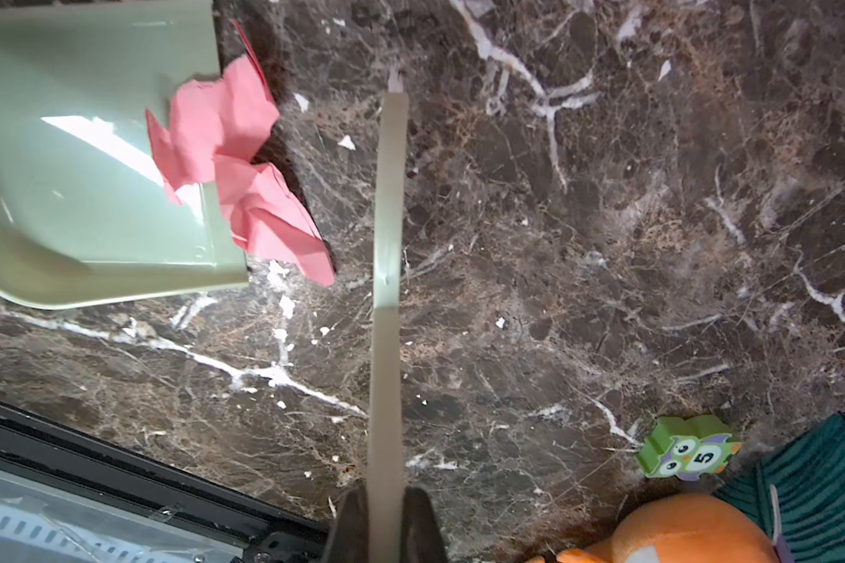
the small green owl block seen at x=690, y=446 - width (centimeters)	7.7
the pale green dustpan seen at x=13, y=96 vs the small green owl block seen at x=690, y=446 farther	small green owl block
